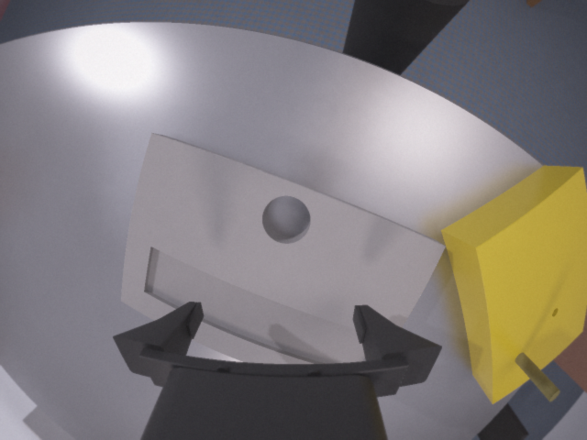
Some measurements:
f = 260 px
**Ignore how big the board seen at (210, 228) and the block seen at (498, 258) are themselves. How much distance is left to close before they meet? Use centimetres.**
0.7

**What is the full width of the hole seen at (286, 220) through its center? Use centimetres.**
2.8

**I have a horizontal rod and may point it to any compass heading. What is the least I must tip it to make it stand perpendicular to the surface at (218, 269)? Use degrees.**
90

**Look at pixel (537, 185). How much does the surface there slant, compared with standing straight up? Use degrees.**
0

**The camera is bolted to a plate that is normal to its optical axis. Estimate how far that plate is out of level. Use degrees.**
11

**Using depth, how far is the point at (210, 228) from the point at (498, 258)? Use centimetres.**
17.5

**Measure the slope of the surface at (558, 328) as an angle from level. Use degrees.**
0

